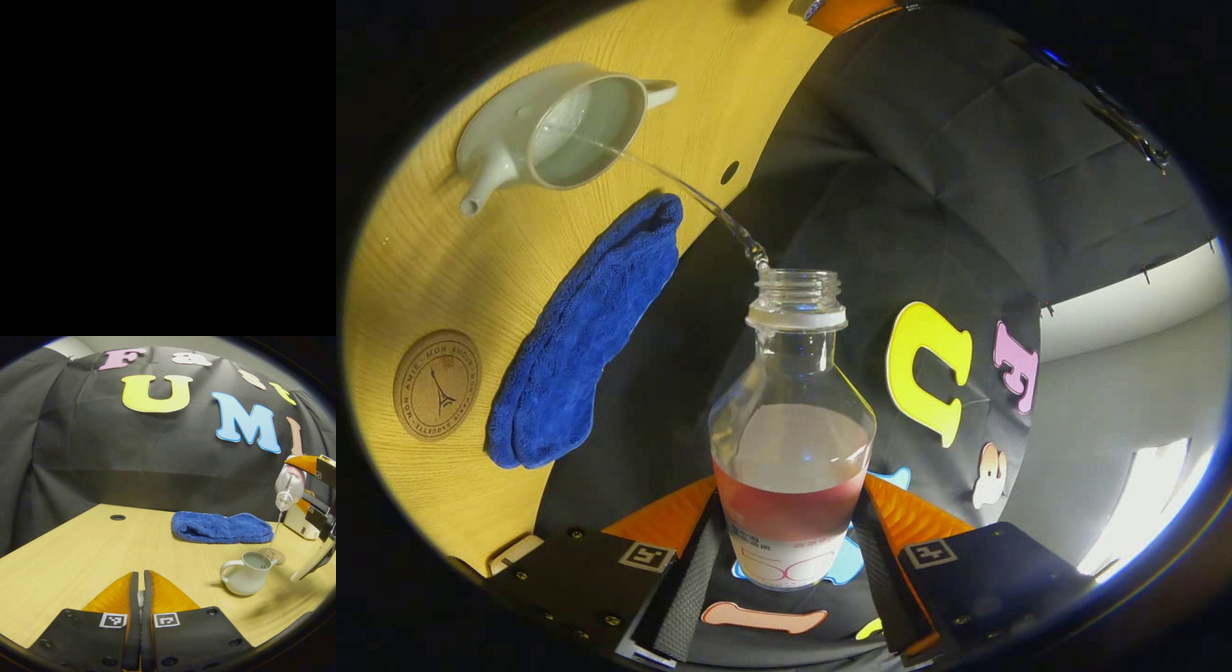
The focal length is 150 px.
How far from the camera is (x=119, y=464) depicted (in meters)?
0.586

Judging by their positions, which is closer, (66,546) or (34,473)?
(66,546)

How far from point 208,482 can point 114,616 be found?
615 millimetres

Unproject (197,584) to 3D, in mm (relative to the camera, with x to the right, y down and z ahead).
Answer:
(64, 173, 246)

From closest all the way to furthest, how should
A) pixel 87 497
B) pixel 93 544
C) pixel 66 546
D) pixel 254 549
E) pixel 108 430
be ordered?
pixel 66 546, pixel 93 544, pixel 254 549, pixel 108 430, pixel 87 497

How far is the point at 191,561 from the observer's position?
329 mm

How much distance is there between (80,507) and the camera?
628mm

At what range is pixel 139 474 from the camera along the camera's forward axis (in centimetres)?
60.1

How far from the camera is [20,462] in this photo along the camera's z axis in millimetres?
433

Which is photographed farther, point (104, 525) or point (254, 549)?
point (104, 525)

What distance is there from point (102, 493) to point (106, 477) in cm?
8.8

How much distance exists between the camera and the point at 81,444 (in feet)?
1.802

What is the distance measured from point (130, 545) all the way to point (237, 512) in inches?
20.34

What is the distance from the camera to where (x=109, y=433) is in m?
0.545

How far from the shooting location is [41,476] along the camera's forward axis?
0.560 meters

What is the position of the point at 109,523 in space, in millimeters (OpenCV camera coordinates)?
(-204, 78, 491)

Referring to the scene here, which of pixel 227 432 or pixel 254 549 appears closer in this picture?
pixel 254 549

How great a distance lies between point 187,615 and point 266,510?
2.496 ft

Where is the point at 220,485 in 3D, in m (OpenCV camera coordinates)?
(0.229, -0.089, 0.615)

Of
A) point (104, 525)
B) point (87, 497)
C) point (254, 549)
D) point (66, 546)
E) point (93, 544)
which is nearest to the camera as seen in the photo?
point (66, 546)

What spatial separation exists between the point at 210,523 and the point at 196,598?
1.076ft

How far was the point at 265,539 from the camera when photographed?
0.426 meters

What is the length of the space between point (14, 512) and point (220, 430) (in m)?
1.103
